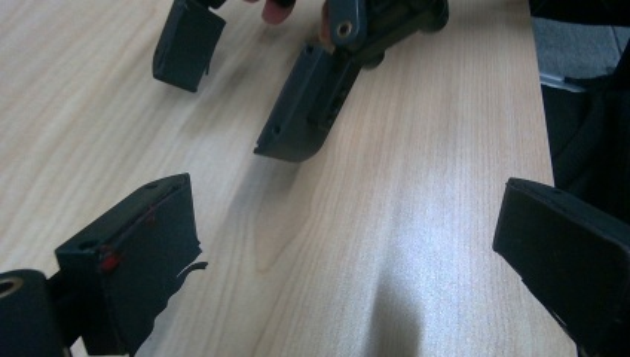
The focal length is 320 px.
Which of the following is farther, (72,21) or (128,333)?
(72,21)

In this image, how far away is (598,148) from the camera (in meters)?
0.202

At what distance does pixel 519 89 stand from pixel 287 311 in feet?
0.611

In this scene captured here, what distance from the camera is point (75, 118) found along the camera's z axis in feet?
0.552

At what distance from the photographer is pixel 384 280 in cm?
13.3

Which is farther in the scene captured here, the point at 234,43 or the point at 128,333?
the point at 234,43

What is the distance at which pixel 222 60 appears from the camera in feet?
0.644

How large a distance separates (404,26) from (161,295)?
0.097 meters

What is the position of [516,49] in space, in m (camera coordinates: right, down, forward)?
(0.136, -0.087, 0.216)

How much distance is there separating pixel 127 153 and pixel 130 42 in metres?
0.087

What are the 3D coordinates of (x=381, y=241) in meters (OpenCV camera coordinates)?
(0.029, 0.028, 0.142)

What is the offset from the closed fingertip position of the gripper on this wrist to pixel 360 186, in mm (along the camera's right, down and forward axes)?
(12, -4, 42)

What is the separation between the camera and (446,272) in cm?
13.6

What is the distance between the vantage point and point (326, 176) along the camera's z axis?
6.20 inches

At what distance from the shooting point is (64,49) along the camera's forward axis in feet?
0.637

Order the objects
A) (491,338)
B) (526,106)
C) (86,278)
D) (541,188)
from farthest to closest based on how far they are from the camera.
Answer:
(526,106) > (491,338) > (541,188) > (86,278)

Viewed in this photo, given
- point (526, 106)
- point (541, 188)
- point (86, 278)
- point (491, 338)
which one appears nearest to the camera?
point (86, 278)

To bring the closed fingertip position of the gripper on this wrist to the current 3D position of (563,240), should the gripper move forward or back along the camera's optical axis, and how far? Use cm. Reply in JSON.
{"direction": "back", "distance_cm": 4.3}

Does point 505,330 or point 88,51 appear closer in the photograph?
point 505,330

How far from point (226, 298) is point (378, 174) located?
0.088 metres

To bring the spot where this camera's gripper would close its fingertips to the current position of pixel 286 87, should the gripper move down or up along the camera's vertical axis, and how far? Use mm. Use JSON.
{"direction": "up", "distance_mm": 38}

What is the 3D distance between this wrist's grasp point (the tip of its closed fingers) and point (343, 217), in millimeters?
35

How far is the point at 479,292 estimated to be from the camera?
133mm

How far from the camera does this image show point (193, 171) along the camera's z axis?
0.509ft

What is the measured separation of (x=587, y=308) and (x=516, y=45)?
0.687 ft

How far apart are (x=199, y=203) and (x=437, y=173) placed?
4.56 inches

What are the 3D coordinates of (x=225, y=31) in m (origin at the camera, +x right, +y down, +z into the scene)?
(-0.059, -0.096, 0.210)
